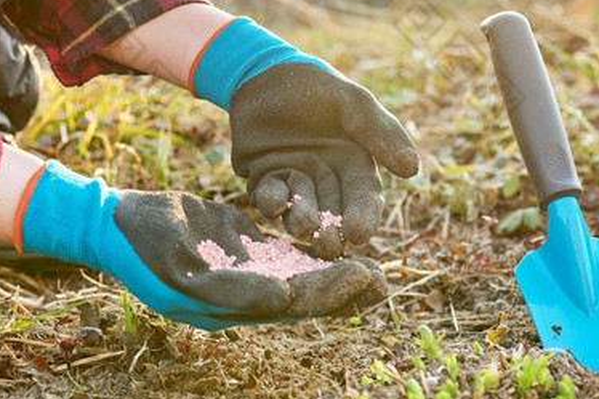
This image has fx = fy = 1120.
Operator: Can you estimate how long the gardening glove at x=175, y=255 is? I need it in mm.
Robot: 206 mm
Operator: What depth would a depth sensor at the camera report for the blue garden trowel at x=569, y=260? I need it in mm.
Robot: 718 mm
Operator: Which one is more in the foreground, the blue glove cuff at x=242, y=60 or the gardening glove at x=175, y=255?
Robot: the gardening glove
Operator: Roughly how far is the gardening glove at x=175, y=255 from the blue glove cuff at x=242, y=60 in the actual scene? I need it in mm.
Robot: 177 mm
